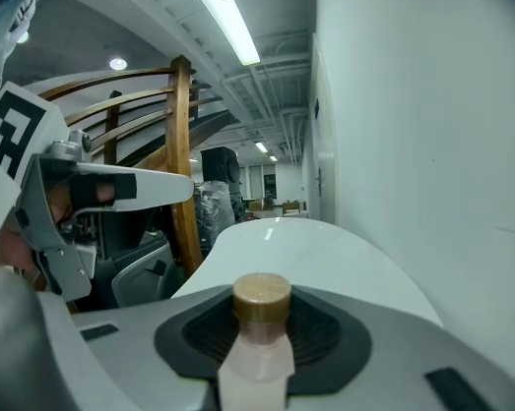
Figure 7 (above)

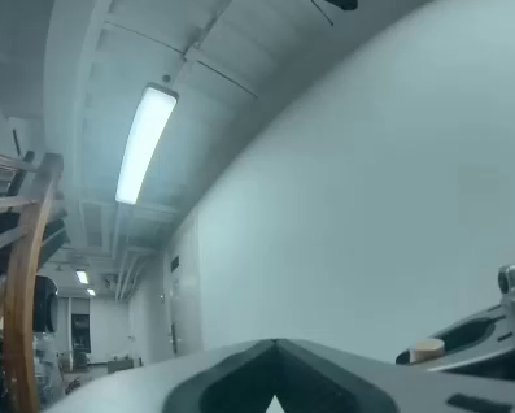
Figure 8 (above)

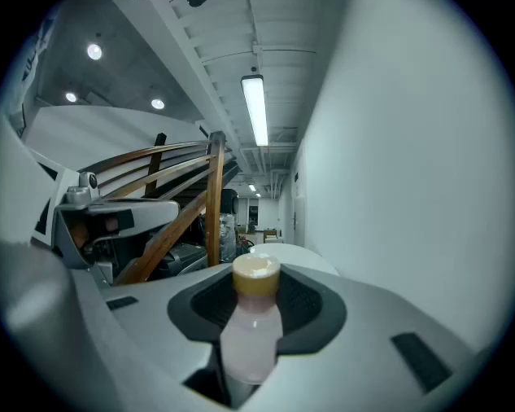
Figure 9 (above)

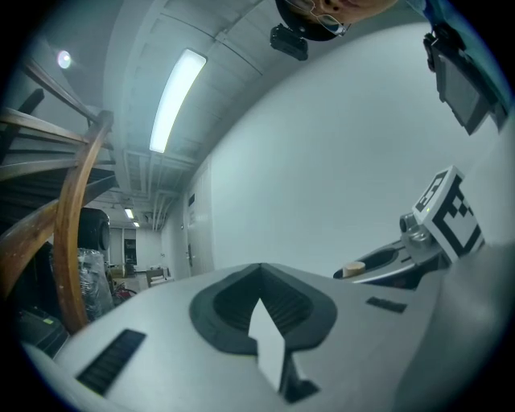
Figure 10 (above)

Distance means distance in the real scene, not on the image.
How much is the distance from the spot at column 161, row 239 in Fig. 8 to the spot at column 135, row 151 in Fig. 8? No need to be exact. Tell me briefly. roughly 150 cm
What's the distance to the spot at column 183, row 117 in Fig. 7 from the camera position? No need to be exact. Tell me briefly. Depth: 103 cm.
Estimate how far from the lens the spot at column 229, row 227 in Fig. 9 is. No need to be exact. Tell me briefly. Roughly 193 cm from the viewpoint.
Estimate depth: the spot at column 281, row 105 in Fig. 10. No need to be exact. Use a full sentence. The spot at column 281, row 105 in Fig. 10 sits about 61 cm away.
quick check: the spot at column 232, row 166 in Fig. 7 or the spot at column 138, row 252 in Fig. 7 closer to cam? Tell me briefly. The spot at column 138, row 252 in Fig. 7 is closer.
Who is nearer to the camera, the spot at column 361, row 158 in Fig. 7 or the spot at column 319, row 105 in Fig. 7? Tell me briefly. Going with the spot at column 361, row 158 in Fig. 7.
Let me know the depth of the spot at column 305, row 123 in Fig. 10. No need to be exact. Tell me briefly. It's 50 cm away.
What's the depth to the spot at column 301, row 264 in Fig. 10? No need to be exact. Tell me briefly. Approximately 45 cm.
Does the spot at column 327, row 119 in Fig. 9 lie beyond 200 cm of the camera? no
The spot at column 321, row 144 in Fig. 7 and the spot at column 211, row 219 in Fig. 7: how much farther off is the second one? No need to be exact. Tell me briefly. My estimate is 26 cm.
